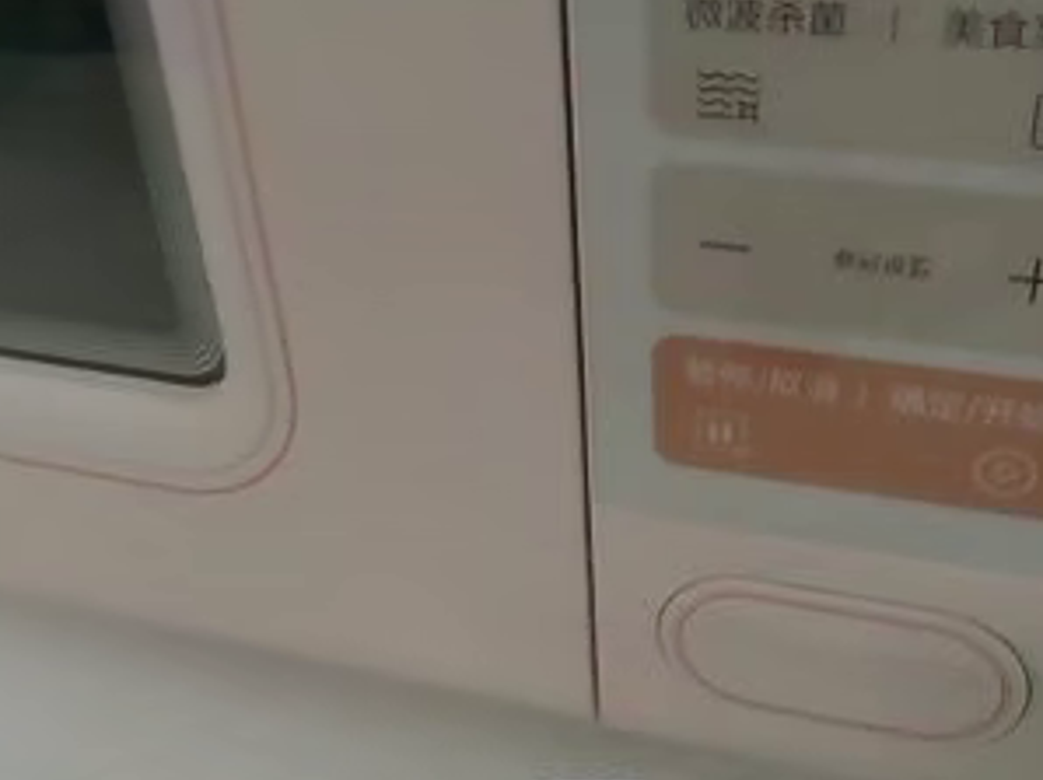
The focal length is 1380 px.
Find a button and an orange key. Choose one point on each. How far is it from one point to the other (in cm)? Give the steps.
Button: pixel (848, 666), depth ≈ 21.7 cm
Orange key: pixel (873, 428), depth ≈ 19.1 cm
Gap in the image plane ≈ 3.9 cm
Depth gap = 21.7 − 19.1 = 2.6 cm
Straight-line distance = √(gap in the image plane² + depth gap²) = √(3.9² + 2.6²) = 4.7 cm
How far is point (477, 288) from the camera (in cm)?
20.0
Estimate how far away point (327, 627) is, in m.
0.255
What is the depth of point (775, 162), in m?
0.174
